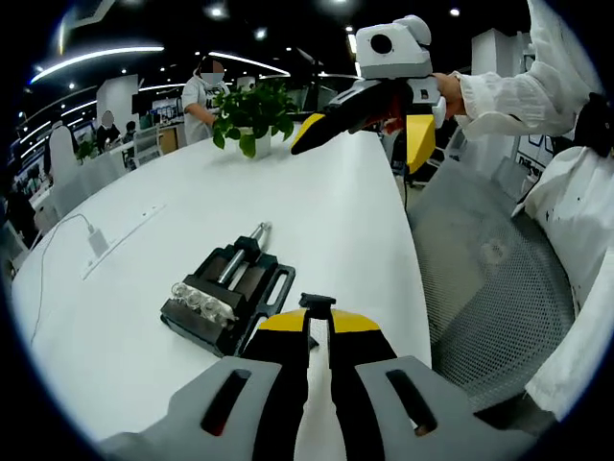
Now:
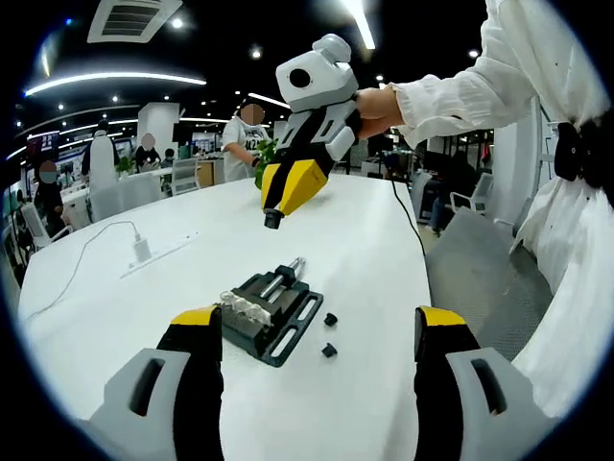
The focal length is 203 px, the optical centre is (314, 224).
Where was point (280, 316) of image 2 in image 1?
[245, 305]
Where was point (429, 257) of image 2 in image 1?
[411, 215]
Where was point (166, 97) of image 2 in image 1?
[123, 71]
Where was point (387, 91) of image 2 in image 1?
moved
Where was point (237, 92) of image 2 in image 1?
[197, 53]
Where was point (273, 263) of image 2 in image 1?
[235, 232]
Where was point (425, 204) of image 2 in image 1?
[396, 154]
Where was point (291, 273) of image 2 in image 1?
[253, 244]
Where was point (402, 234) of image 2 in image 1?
[380, 190]
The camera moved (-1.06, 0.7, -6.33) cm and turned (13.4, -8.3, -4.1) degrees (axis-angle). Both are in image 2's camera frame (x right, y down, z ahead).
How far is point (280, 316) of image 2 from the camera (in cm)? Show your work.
Same point in image 1: (245, 305)
Lens distortion: too large to triangulate
Depth by eye ≈ 24.6 cm
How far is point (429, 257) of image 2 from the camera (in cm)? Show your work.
Same point in image 1: (411, 215)
Lens distortion: too large to triangulate
Depth by eye ≈ 44.1 cm
